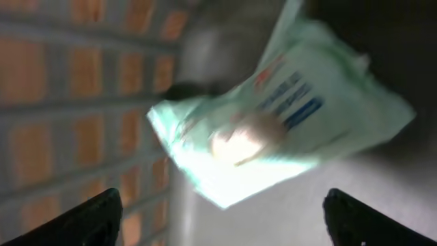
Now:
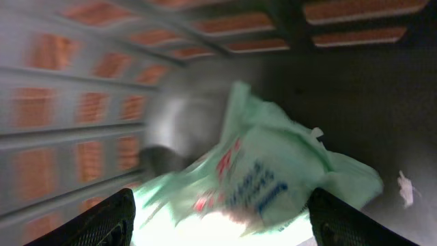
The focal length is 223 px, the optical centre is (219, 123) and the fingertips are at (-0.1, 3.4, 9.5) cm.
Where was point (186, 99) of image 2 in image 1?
[221, 29]
